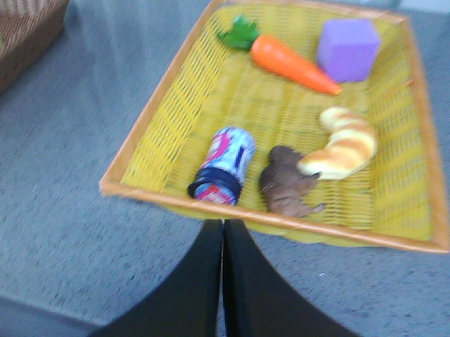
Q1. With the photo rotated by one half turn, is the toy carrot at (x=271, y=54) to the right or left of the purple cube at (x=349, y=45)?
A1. right

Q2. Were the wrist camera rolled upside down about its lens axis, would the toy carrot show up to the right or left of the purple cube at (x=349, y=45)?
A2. right

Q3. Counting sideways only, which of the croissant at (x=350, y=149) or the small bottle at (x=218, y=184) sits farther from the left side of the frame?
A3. the croissant

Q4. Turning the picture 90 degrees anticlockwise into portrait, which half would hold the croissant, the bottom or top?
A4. top

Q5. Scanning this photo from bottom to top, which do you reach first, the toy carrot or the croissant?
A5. the croissant

